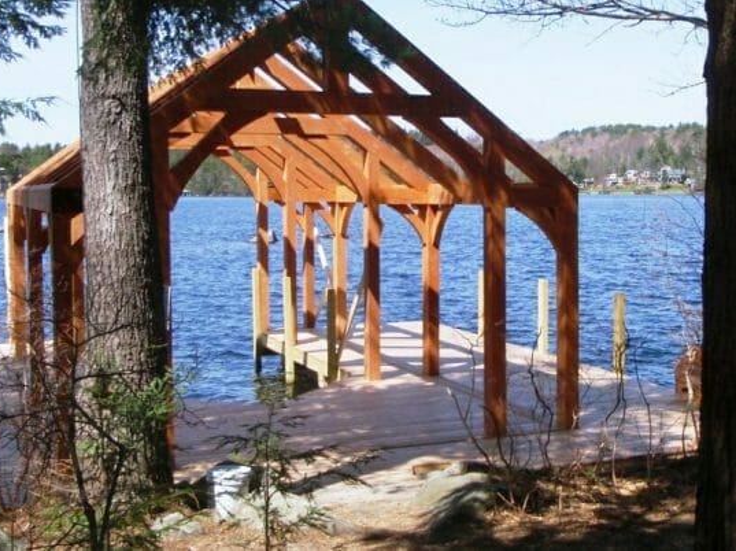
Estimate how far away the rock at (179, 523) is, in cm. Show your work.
Opposite edges: (152, 527), (201, 526)
Real span ≈ 28.5 cm
Apparent span = √((201 - 152)² + (527 - 526)²) = 49 px
Focal length ≈ 1010 px
Depth = focal length × real span / apparent span = 1010 × 28.5 / 49 = 587.4 cm
